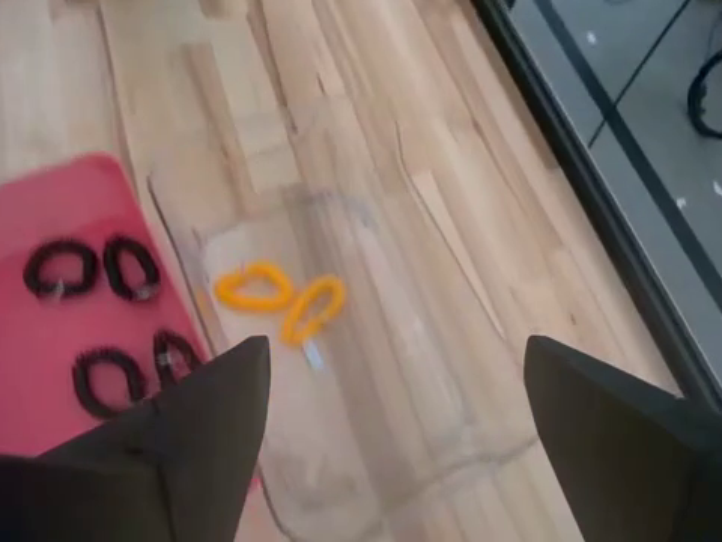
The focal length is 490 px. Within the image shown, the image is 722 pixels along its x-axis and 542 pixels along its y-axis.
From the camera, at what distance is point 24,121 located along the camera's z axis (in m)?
0.411

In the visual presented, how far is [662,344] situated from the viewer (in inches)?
16.87

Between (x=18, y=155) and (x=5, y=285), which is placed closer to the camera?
(x=5, y=285)

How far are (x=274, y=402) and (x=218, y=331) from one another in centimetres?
6.8

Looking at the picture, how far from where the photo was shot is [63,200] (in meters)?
0.348

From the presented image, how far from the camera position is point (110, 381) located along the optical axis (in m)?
0.341

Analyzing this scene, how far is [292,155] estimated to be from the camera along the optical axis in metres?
0.440

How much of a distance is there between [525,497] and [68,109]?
1.620 ft

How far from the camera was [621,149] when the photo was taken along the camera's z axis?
5.424 ft

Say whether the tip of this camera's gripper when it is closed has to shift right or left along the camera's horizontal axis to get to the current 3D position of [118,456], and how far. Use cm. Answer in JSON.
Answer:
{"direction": "left", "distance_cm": 3.7}

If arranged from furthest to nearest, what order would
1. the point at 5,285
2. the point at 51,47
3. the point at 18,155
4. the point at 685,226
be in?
the point at 685,226, the point at 51,47, the point at 18,155, the point at 5,285

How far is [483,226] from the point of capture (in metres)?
0.446

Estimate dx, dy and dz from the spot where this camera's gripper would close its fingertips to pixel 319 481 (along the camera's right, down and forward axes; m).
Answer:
(-0.038, 0.129, 0.232)

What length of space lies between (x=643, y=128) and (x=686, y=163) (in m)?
0.186

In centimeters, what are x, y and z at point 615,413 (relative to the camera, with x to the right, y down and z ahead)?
(3.9, 2.2, 7.5)

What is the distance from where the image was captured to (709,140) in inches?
68.23

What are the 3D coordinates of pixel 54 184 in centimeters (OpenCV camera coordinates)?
(-21.2, -6.0, 33.3)

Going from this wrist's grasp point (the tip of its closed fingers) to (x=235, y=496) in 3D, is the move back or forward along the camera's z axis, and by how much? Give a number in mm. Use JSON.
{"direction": "back", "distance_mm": 26}

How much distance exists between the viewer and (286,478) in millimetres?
338

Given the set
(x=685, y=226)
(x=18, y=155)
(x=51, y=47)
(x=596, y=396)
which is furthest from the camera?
(x=685, y=226)

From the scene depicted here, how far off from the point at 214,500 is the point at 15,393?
33.9 centimetres

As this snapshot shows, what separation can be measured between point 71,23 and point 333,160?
0.284 meters

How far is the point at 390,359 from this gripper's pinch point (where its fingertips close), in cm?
27.9

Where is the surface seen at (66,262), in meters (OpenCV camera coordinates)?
(-0.223, -0.006, 0.365)

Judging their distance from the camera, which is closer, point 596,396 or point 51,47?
point 596,396

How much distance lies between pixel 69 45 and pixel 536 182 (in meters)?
0.458

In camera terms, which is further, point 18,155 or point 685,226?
point 685,226
